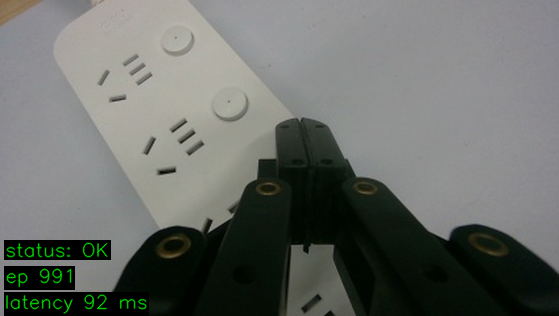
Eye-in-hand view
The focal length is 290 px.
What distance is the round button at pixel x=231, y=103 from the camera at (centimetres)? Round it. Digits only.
12
